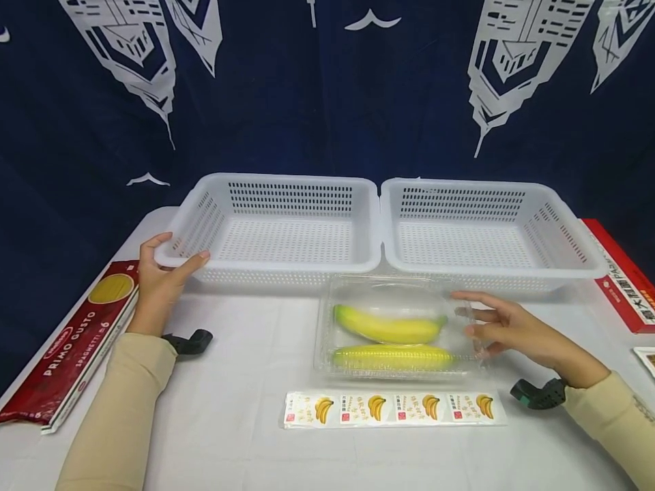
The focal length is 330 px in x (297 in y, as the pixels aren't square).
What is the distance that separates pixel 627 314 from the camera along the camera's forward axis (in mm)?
494

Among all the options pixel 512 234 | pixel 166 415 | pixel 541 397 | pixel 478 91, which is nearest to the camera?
pixel 541 397

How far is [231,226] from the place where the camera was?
27.42 inches

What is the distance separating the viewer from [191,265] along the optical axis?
1.575 ft

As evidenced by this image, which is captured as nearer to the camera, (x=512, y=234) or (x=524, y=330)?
(x=524, y=330)

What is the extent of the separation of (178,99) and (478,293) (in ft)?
1.901

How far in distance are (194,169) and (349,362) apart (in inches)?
20.15

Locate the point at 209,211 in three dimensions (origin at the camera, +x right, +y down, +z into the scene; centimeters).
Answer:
(-22.8, -7.3, 65.5)

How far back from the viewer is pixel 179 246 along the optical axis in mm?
559

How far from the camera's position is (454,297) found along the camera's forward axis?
1.446ft

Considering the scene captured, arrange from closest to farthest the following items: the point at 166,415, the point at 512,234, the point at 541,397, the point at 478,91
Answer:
1. the point at 541,397
2. the point at 166,415
3. the point at 478,91
4. the point at 512,234

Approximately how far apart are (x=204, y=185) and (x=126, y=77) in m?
0.214

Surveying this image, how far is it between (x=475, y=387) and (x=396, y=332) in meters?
0.134

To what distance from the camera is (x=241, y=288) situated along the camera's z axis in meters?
0.576

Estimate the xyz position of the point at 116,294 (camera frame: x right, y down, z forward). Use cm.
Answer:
(-34.0, 8.8, 55.6)

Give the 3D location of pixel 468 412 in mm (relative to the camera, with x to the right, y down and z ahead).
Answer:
(185, 243, 411)

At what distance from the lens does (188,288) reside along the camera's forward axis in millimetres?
576

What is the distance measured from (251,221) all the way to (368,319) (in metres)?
0.357

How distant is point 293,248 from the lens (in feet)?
2.138

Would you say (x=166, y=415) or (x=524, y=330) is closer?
(x=524, y=330)

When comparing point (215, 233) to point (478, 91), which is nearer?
point (478, 91)

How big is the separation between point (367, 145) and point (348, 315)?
13.41 inches

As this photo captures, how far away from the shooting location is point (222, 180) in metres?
0.673
